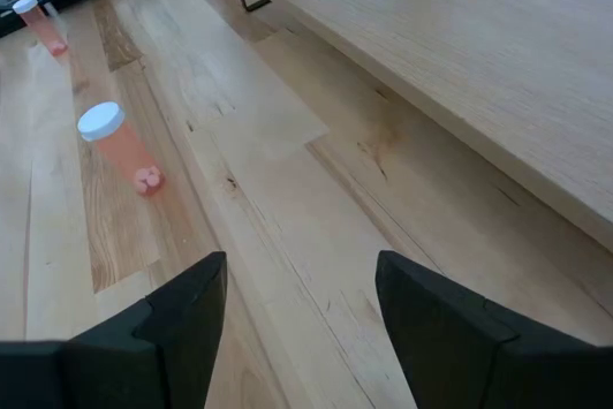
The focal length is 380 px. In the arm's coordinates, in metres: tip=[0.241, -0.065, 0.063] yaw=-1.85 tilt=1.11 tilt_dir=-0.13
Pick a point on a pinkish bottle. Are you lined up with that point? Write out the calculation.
Pinkish bottle: at (121, 144)
Going straight down, the gripper lands at: (342, 352)
Offset right in the image: about -0.114 m
Offset up in the image: about 0.121 m
Image right, in the arm's axes = (cos(yaw), sin(yaw)) = (cos(-1.85), sin(-1.85)) = (-0.276, -0.961)
Image up, in the arm's axes = (-sin(yaw), cos(yaw)) = (0.961, -0.276)
Move = offset right * image right + offset up * image up = -0.114 * (-0.276, -0.961) + 0.121 * (0.961, -0.276) = (0.148, 0.076) m
Goal = tip + move = (0.241, -0.065) + (0.148, 0.076) = (0.389, 0.011) m
Distance to move = sqrt(0.148^2 + 0.076^2) = 0.166 m
Lined up (within 0.02 m)? 0.166 >= 0.02, so no
